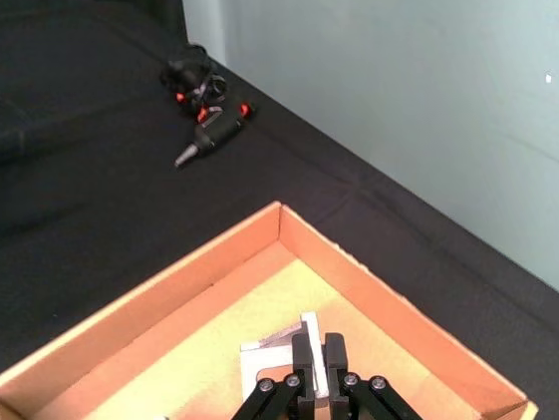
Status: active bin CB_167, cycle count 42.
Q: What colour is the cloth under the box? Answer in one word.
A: Black
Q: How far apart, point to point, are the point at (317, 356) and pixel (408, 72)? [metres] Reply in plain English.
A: My estimate is 0.579 m.
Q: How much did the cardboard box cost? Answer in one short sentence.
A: I can't tell the box's price from the photo.
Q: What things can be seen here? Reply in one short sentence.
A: There is an open cardboard box with a silver-and-white angular object in it, a gripper, and a tool with a pointed metal tip and a cable on a dark cloth.
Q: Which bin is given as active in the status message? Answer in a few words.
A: Bin CB_167
